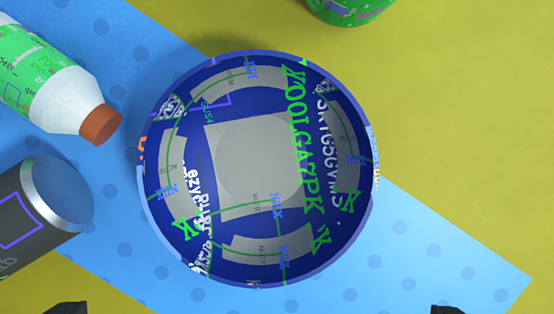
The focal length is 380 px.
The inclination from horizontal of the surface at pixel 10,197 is 18°.
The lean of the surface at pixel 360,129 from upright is 8°.
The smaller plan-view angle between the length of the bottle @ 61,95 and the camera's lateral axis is 36°.
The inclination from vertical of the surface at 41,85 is 76°.
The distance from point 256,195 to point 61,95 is 6.2 inches.
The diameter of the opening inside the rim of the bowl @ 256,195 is 6.0 inches.
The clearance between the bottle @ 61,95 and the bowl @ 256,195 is 1.4 inches.
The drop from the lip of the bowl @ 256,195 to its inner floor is 2.3 inches.
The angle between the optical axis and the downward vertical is 7°.
